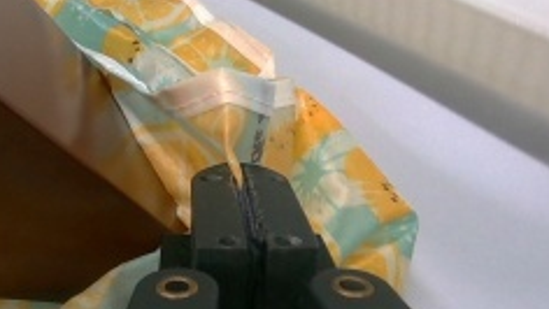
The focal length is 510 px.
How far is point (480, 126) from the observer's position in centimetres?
17.8

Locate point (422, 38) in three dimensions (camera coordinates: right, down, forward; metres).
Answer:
(0.050, -0.040, 0.187)

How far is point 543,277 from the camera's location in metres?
0.149

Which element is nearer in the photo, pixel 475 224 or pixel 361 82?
pixel 475 224

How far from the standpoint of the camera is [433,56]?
0.620 ft

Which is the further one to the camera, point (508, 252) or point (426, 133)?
point (426, 133)

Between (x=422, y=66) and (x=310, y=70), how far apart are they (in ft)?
0.136

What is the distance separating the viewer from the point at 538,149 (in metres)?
0.169

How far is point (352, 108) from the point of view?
0.195 m

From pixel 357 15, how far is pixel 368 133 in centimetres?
5.0

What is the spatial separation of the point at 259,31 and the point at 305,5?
22 millimetres

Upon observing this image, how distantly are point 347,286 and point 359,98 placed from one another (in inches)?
5.07

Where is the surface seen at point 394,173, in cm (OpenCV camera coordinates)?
(3.9, 0.7, 17.7)

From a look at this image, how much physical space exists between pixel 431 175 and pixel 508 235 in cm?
2.9

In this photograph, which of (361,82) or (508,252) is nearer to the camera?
(508,252)

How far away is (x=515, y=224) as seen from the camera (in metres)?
0.158

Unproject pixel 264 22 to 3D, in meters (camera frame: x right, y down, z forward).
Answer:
(-0.005, -0.058, 0.229)

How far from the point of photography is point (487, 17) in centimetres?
15.6

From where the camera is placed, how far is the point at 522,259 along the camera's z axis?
0.153 metres

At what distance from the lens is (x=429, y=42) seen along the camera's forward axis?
0.607ft

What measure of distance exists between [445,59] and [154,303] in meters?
0.151
